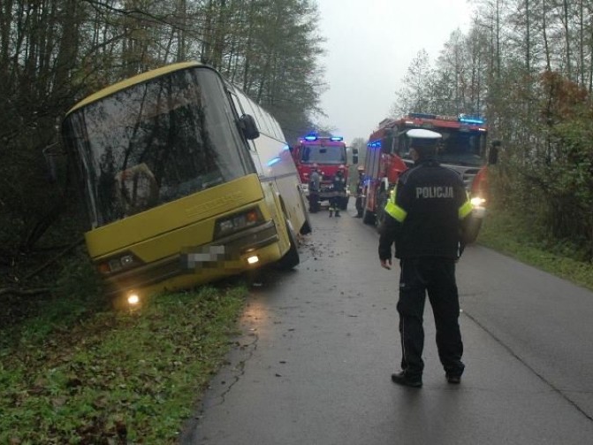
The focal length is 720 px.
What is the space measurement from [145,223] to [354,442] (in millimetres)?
5259

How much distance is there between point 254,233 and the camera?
30.1ft

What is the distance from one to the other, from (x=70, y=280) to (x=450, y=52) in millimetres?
37239

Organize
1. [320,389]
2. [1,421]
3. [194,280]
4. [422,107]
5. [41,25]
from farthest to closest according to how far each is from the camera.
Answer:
[422,107] > [41,25] > [194,280] > [320,389] > [1,421]

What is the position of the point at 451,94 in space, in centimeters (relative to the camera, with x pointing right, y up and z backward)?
(905, 750, -4239)

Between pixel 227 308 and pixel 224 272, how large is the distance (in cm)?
92

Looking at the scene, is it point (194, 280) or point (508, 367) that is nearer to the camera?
point (508, 367)

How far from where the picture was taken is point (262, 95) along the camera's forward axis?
4658 centimetres

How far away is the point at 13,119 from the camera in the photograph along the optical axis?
1087 centimetres

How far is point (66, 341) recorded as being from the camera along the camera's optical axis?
27.8ft

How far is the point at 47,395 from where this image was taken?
519 cm

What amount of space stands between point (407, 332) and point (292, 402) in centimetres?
114

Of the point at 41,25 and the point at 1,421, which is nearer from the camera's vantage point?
the point at 1,421

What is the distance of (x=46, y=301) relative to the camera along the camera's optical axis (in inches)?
476

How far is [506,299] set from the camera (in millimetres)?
10071

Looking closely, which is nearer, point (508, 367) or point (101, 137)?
point (508, 367)

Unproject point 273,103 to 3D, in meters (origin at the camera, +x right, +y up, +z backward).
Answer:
(-1.54, 7.94, -48.46)

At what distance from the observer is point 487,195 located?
723 inches

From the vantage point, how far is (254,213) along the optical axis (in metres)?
9.20

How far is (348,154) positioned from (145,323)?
86.6 ft

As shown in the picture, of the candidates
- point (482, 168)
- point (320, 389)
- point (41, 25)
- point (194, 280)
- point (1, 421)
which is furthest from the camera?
point (482, 168)

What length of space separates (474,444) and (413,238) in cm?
178

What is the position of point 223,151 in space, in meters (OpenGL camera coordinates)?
(-0.96, 0.93, -9.50)
